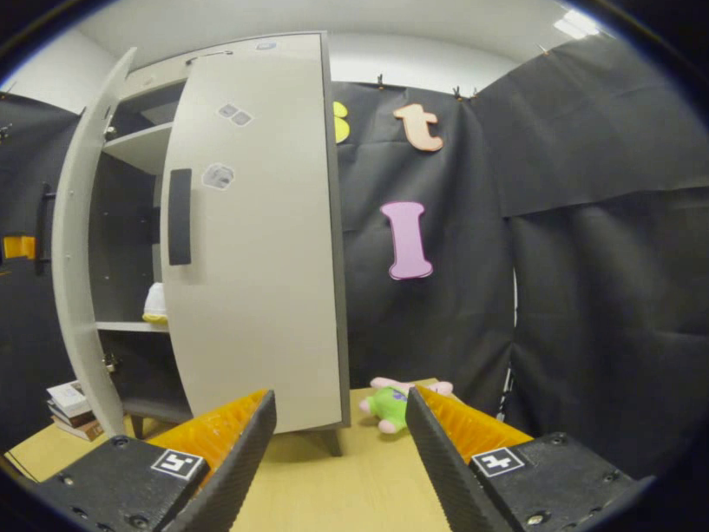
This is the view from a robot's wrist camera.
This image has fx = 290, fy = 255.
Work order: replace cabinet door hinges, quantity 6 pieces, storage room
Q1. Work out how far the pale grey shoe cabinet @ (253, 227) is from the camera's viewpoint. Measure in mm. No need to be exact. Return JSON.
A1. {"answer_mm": 376}

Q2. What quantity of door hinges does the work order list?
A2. 6 pieces

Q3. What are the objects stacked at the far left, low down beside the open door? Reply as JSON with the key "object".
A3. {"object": "books"}

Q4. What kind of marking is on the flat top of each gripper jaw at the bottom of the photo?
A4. Each has a square black-and-white marker tag on it.

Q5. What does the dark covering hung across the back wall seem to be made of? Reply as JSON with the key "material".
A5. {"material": "fabric"}

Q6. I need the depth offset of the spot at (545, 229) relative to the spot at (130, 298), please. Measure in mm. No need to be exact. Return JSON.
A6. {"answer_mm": 307}

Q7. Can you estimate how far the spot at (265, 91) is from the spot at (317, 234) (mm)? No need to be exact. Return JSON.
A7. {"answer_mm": 316}

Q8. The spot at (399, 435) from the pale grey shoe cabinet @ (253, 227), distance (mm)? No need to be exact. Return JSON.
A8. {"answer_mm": 551}

